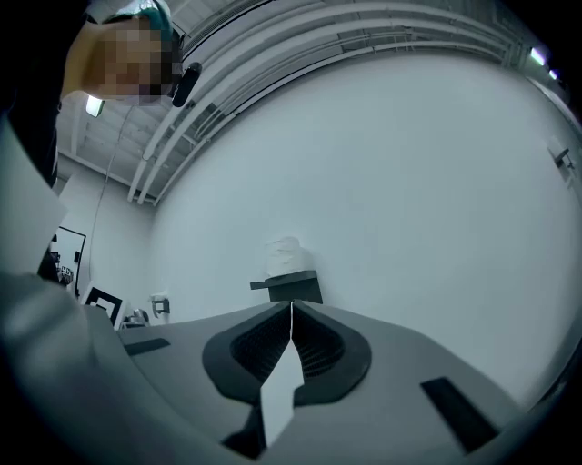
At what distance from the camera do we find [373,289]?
307 millimetres

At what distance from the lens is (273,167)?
1.955 feet

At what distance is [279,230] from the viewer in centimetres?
48.4

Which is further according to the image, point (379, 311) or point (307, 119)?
point (307, 119)

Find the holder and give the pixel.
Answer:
[289,285]

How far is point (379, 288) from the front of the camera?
0.984ft

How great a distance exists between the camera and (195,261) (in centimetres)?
69.3

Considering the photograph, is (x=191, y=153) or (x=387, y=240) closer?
(x=387, y=240)

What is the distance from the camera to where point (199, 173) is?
104.6 cm

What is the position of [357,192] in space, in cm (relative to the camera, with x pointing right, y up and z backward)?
(20.6, 12.4, -39.3)

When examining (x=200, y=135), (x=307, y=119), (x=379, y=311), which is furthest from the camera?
(x=200, y=135)

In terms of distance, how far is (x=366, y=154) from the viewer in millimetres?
412

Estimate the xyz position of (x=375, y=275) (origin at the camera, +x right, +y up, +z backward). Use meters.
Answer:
(0.216, -0.113, -0.314)

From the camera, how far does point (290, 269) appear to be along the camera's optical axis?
1.056ft

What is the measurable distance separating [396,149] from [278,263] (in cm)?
53.7

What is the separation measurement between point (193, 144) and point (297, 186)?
152.7cm

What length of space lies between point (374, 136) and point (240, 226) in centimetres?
65.8

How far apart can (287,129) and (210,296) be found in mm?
940
